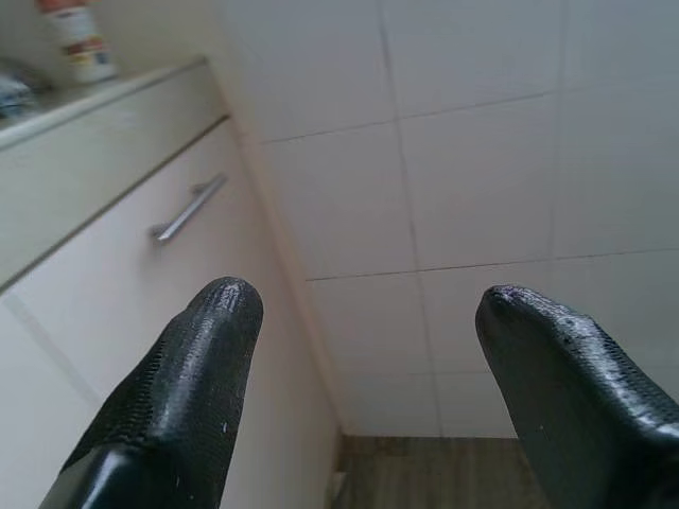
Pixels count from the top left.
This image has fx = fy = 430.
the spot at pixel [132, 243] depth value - 37.0 cm.
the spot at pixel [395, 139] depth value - 57.9 cm.
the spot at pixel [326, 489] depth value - 76.1 cm.
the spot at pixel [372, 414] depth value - 93.1 cm.
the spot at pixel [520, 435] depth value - 8.4 cm.
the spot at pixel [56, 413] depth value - 29.1 cm.
